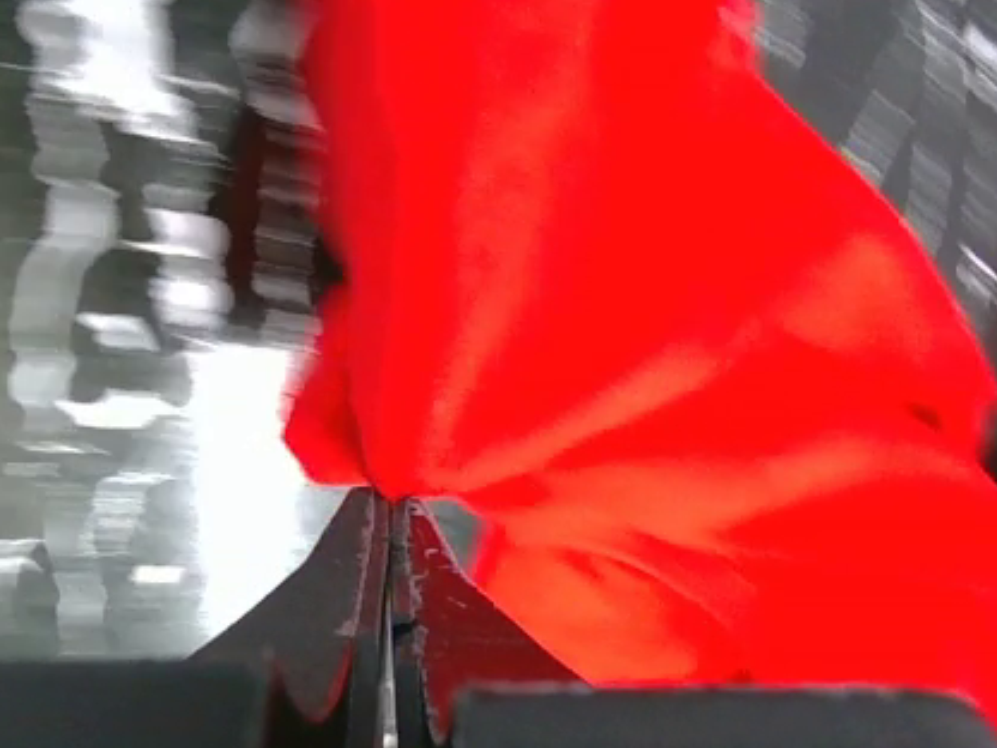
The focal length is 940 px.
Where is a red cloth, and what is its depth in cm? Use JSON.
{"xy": [631, 324], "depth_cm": 25.2}
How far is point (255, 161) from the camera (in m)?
0.231
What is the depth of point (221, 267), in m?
0.236
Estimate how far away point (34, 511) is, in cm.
23.8
